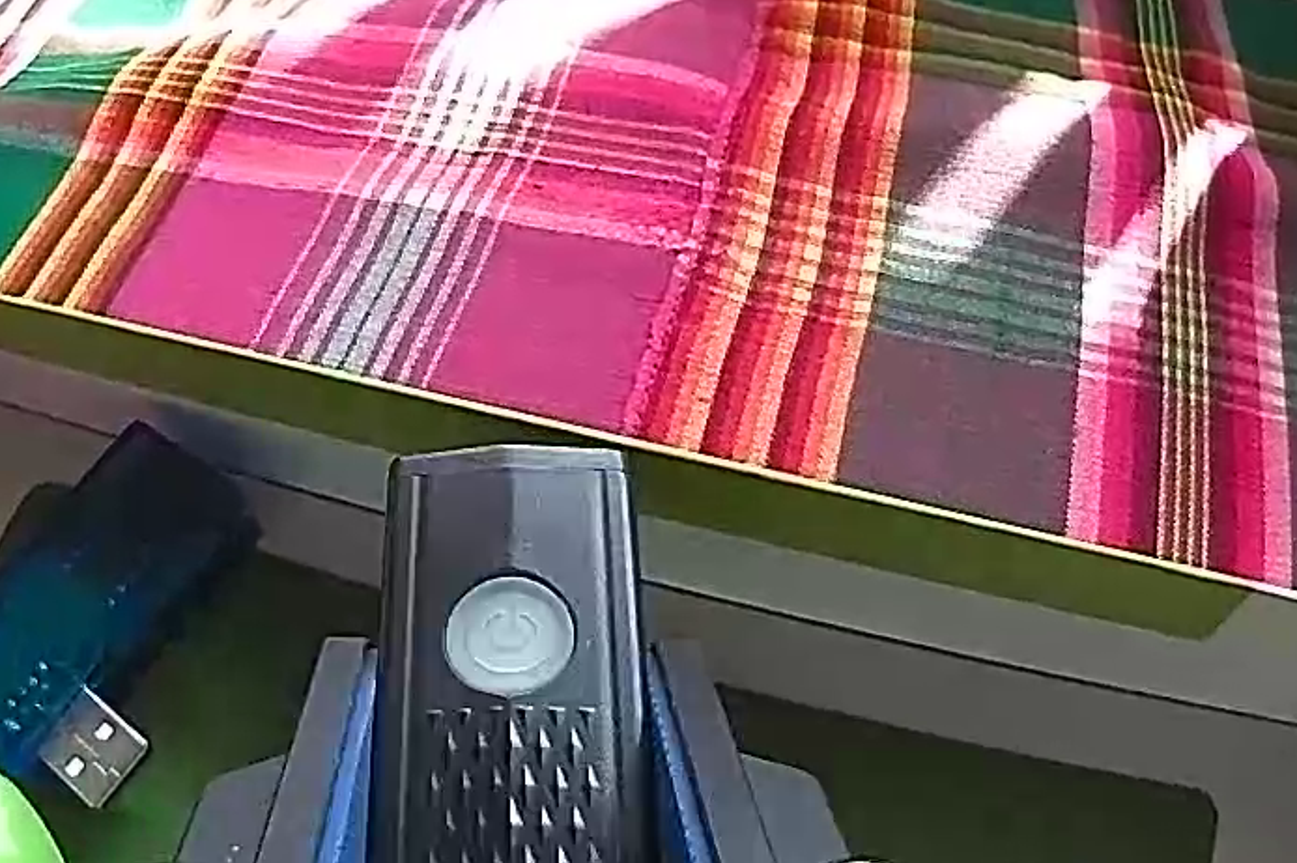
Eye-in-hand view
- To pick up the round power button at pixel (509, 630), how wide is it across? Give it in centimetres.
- 1.3 cm.
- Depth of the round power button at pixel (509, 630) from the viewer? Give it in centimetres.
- 11.3 cm.
